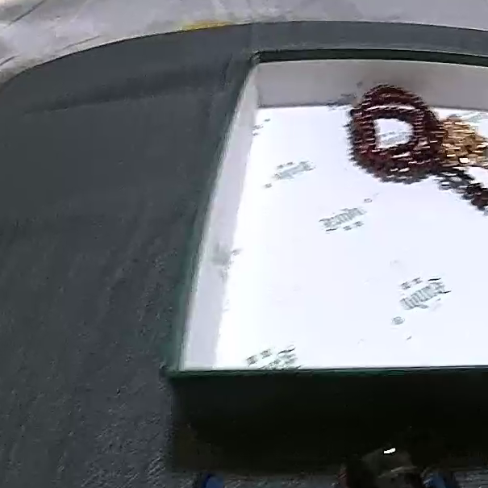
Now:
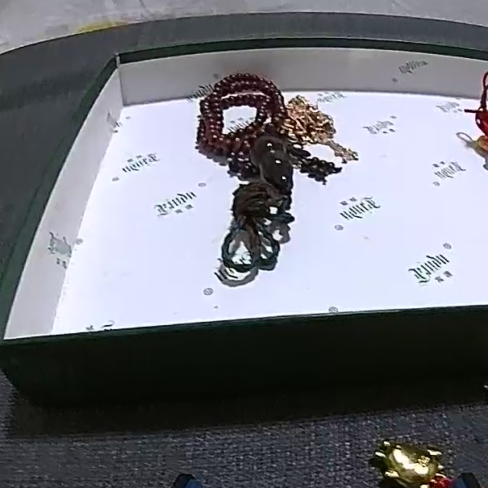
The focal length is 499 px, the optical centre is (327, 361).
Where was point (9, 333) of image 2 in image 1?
[188, 359]
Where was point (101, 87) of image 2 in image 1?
[241, 85]
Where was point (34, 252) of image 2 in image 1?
[203, 264]
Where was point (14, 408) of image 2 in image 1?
[173, 436]
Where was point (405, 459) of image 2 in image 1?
out of view
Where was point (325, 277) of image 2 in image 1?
out of view
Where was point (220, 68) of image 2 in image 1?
[363, 77]
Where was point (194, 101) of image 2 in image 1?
[337, 109]
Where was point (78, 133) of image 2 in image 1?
[229, 132]
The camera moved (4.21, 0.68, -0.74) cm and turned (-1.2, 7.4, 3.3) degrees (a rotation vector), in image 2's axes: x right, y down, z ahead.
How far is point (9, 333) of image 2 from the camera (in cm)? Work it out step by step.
Same point in image 1: (188, 359)
Lens distortion: too large to triangulate
Estimated depth ≈ 12.5 cm
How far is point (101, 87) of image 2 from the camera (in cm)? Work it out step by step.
Same point in image 1: (241, 85)
Lens distortion: too large to triangulate
Estimated depth ≈ 21.3 cm
